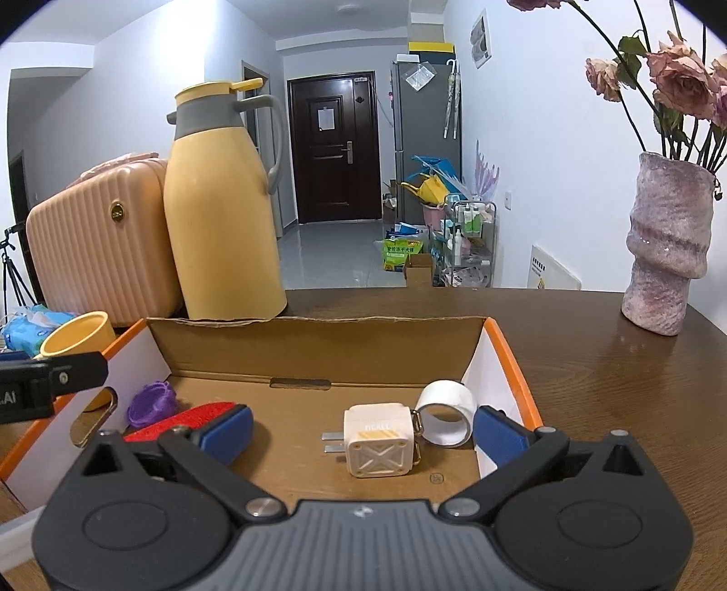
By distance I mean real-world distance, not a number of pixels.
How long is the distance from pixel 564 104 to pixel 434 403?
1.205 metres

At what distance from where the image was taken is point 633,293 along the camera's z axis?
0.369 meters

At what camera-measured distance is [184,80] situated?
185.2 centimetres

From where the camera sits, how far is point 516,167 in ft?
4.527

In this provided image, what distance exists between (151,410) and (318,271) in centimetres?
276.4

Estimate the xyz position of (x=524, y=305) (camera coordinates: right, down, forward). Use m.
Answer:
(0.222, -0.032, 0.433)

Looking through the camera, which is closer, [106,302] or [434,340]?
[434,340]

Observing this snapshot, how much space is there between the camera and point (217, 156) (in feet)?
1.050

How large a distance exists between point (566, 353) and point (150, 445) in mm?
377

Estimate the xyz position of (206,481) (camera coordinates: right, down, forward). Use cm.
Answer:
(-3.4, 3.3, 6.1)

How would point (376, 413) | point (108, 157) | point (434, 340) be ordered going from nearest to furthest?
point (376, 413)
point (434, 340)
point (108, 157)

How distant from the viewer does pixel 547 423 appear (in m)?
0.243

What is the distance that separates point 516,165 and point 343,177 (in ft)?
10.671

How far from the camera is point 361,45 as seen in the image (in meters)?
3.262

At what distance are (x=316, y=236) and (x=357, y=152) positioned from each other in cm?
128.7

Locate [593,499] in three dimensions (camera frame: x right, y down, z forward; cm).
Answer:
(4.6, 3.4, 5.0)

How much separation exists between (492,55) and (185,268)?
78.35 inches

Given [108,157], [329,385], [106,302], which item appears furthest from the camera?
[108,157]

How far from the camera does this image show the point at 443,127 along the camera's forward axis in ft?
7.886

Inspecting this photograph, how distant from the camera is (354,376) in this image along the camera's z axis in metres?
0.298

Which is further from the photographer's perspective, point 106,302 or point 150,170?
point 106,302

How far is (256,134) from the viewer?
128.39 inches

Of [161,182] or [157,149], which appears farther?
[157,149]
